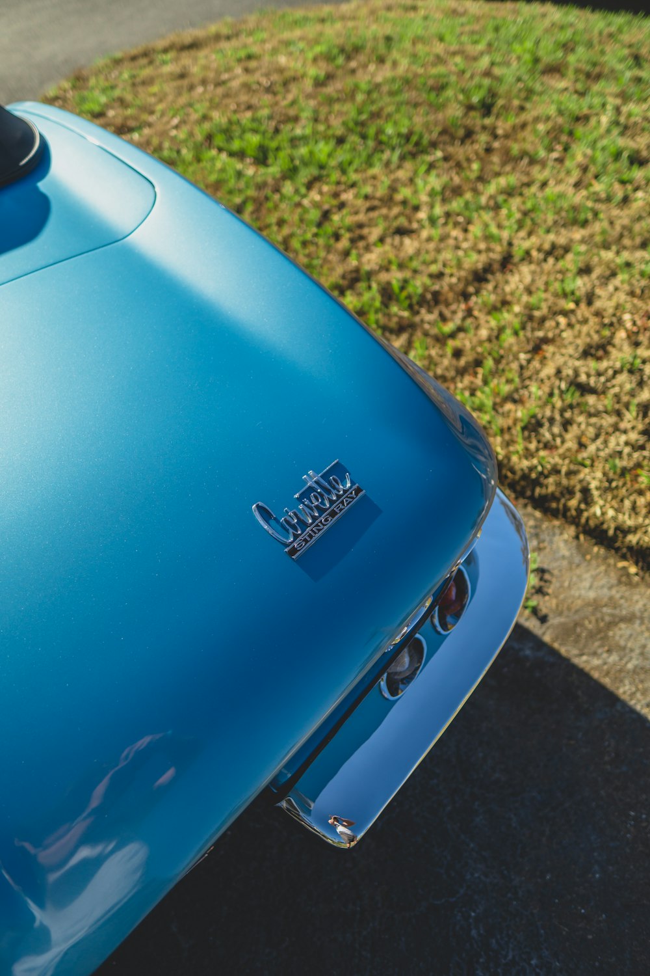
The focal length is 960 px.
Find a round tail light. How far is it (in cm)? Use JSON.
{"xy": [452, 602], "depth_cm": 159.9}
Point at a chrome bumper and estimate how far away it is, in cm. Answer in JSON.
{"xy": [425, 702], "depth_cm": 151.0}
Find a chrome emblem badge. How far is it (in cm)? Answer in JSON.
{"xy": [311, 509], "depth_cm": 135.9}
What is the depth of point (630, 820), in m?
1.733
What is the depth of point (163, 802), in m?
1.194
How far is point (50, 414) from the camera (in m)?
1.365
